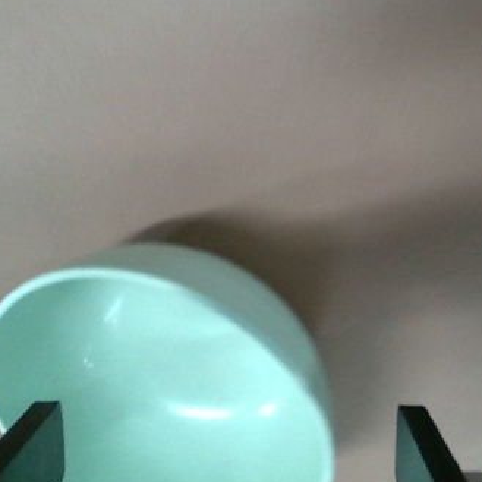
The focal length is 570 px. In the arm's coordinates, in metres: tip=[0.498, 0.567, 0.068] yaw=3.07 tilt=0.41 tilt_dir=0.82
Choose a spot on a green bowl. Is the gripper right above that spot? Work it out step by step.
Green bowl: pixel (183, 371)
Spot straight below the gripper: (280, 315)
Gap right in the picture ≈ -0.043 m
Gap up in the picture ≈ -0.039 m
Picture right, in the arm's axes = (cos(yaw), sin(yaw)) = (cos(3.07), sin(3.07)) = (-0.997, 0.072)
Picture up, in the arm's axes = (-sin(yaw), cos(yaw)) = (-0.072, -0.997)
Move = gap right · picture right + gap up · picture up = -0.043 · (-0.997, 0.072) + (-0.039) · (-0.072, -0.997) = (0.046, 0.036) m
Goal = tip + move = (0.498, 0.567) + (0.046, 0.036) = (0.544, 0.603) m
Distance to move = √(0.046² + 0.036²) = 0.058 m
Lined up (within 0.02 m)? 0.058 ≥ 0.02, so no
